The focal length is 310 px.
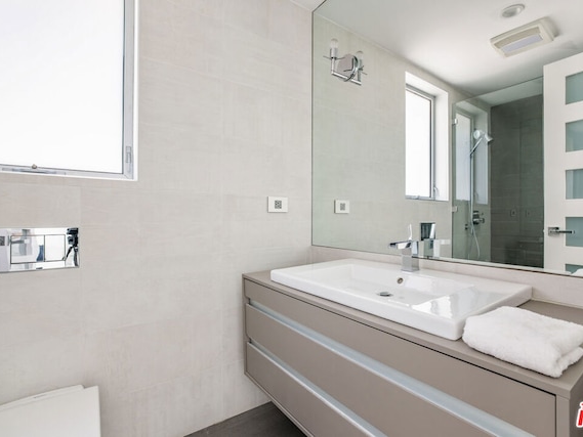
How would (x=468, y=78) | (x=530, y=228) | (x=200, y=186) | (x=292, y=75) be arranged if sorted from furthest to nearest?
(x=292, y=75)
(x=200, y=186)
(x=468, y=78)
(x=530, y=228)

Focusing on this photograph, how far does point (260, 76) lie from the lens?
5.86ft

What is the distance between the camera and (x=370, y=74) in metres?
1.84

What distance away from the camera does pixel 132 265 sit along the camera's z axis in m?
1.41

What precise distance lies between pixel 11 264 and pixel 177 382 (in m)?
0.87

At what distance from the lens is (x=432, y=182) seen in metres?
1.50

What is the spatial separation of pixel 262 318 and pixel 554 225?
1.23 m

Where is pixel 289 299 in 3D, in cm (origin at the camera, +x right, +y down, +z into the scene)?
(-1, 34, 130)

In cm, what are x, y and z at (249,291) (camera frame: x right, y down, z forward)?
(-22, 38, 164)

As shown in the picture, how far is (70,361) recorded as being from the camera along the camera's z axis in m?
1.29

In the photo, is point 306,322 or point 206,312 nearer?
point 306,322

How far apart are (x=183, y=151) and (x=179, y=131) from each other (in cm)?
10

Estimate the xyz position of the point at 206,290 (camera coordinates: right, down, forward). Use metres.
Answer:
(-0.43, 0.37, 1.61)

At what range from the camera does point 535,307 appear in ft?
3.32

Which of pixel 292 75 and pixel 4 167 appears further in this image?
pixel 292 75

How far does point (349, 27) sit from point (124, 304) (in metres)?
1.95

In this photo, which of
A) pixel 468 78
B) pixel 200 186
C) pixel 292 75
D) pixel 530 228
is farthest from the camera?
pixel 292 75

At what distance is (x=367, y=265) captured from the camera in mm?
1590

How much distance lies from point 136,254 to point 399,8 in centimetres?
181

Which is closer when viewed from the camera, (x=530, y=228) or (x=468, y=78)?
(x=530, y=228)

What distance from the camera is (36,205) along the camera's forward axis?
1215 millimetres

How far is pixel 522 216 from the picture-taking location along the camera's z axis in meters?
1.13

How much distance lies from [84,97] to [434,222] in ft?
5.49
